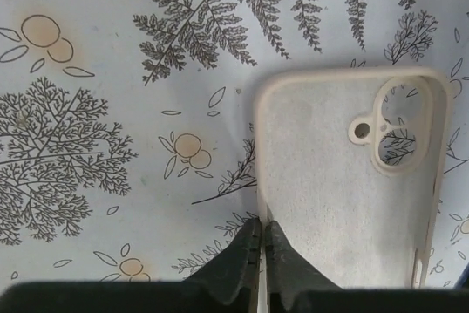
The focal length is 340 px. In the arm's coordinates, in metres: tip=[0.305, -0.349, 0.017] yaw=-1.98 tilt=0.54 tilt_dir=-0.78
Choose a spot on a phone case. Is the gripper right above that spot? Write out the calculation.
Phone case: pixel (353, 197)
Going straight down, the gripper lands at: (259, 223)
Gap right in the image ≈ 0.044 m
Gap up in the image ≈ 0.009 m
Image right, in the arm's axes = (cos(yaw), sin(yaw)) = (cos(-1.98), sin(-1.98)) = (-0.398, -0.917)
Image up, in the arm's axes = (-sin(yaw), cos(yaw)) = (0.917, -0.398)
Move = gap right · image right + gap up · image up = 0.044 · (-0.398, -0.917) + 0.009 · (0.917, -0.398) = (-0.009, -0.044) m
Goal = tip + move = (0.305, -0.349) + (-0.009, -0.044) = (0.296, -0.393) m
Distance to move = √((-0.009)² + (-0.044)²) = 0.045 m
Lined up (within 0.02 m)? 0.045 ≥ 0.02, so no
